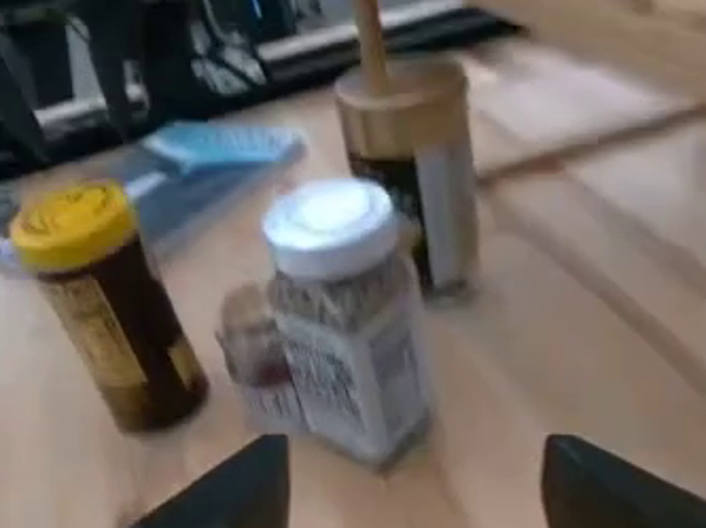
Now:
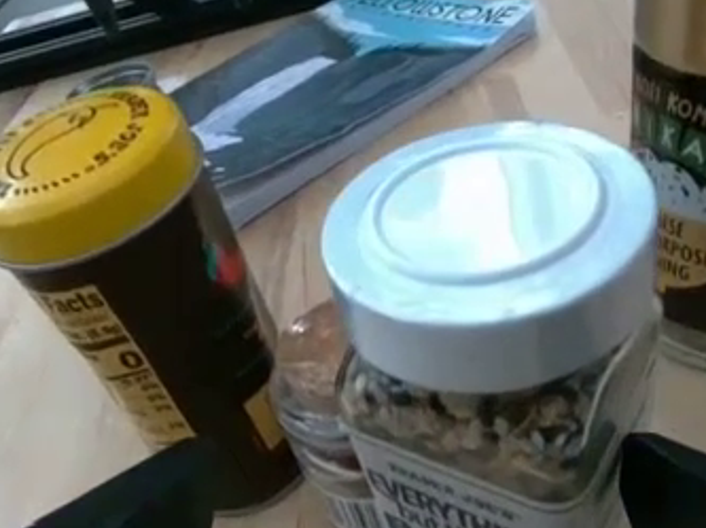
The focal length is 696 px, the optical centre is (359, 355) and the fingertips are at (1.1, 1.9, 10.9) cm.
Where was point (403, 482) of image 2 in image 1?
[295, 339]
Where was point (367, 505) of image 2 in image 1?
[266, 396]
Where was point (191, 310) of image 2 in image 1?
[142, 293]
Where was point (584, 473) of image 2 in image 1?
[362, 314]
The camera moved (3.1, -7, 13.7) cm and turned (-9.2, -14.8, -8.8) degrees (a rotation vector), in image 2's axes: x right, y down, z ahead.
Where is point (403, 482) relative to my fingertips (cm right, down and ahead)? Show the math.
In image 1: (295, 339)
Lens distortion: small
With the camera's turn undone = (295, 339) rotated by (9.2, 14.8, 8.8) degrees = (488, 229)
Disparity in y = 229 - 482 = -253 px
Pixels from centre = 229 - 355 = -126 px
Depth = (focal length × move down - pixels from centre × move ahead) / disparity = (696 × (-7) - (-126) × 13.7) / (-253) = (-4872 - (-1726.2)) / (-253) = -3145.8 / (-253) = 12.4 cm
Right of the camera = (x - centre x) × depth / focal length = (403 - 359) × 12.4 / 696 = 0.8 cm
Down from the camera = (y - centre y) × depth / focal length = (482 - 355) × 12.4 / 696 = 2.3 cm
Offset = (right, down, depth) - fingertips = (0.8, 2.3, 12.4) - (1.1, 1.9, 10.9) = (-0.3, 0.4, 1.5) cm
Between the fingers? maybe
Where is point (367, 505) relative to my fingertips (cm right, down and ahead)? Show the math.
In image 1: (266, 396)
Lens distortion: small
With the camera's turn undone = (266, 396) rotated by (9.2, 14.8, 8.8) degrees = (450, 283)
Disparity in y = 283 - 505 = -222 px
Pixels from centre = 283 - 355 = -72 px
Depth = (focal length × move down - pixels from centre × move ahead) / disparity = (696 × (-7) - (-72) × 13.7) / (-222) = (-4872 - (-986.4)) / (-222) = -3885.6 / (-222) = 17.5 cm
Right of the camera = (x - centre x) × depth / focal length = (367 - 359) × 17.5 / 696 = 0.2 cm
Down from the camera = (y - centre y) × depth / focal length = (505 - 355) × 17.5 / 696 = 3.8 cm
Offset = (right, down, depth) - fingertips = (0.2, 3.8, 17.5) - (1.1, 1.9, 10.9) = (-0.9, 1.9, 6.6) cm
Between the fingers? no
